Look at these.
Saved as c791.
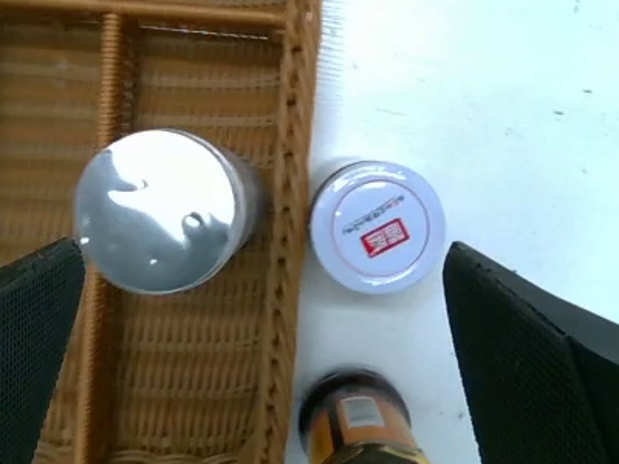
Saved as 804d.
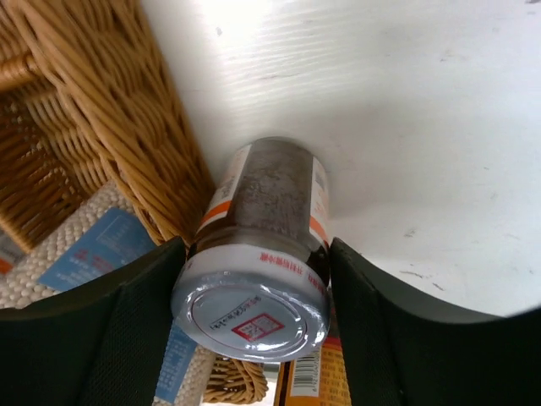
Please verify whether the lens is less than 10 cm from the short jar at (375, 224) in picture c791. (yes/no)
No

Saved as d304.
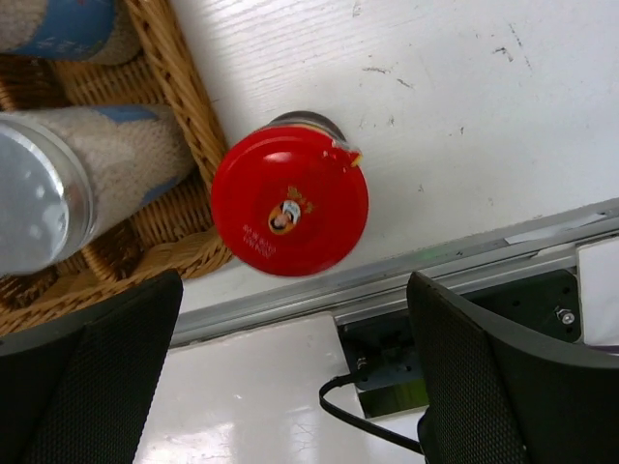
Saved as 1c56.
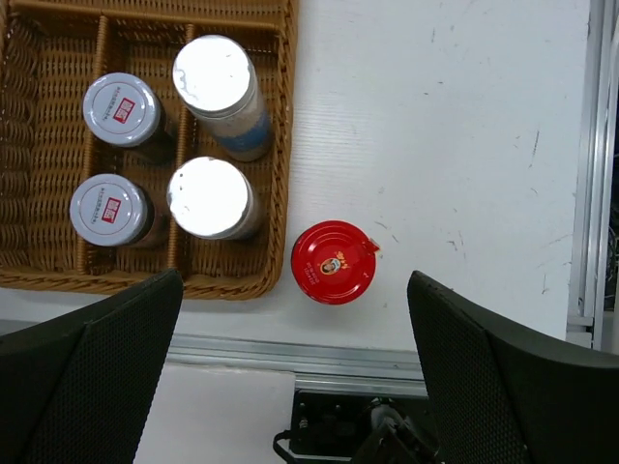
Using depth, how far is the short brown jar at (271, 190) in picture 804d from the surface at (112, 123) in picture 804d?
6.8 cm

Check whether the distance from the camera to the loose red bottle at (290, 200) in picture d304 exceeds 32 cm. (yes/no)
No

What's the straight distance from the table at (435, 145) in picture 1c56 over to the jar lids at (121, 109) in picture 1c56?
32.7 cm

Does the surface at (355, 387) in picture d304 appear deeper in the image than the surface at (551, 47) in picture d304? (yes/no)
Yes

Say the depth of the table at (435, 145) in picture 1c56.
43.6 cm

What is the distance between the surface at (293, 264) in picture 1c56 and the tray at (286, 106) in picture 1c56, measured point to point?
16.7 cm

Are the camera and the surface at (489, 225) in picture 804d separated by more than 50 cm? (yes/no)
No

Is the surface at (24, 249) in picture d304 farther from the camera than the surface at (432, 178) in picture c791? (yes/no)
No

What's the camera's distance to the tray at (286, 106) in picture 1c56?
36.9 cm

